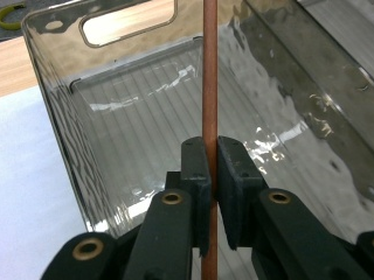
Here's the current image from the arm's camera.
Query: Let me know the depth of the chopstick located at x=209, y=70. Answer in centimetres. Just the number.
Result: 9.1
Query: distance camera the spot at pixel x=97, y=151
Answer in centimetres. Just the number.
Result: 21.4
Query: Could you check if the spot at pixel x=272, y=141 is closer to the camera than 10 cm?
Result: No
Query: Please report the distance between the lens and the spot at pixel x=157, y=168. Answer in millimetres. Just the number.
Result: 208
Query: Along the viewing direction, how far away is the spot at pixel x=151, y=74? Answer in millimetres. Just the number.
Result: 248
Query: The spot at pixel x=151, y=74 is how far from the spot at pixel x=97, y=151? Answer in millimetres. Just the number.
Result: 91
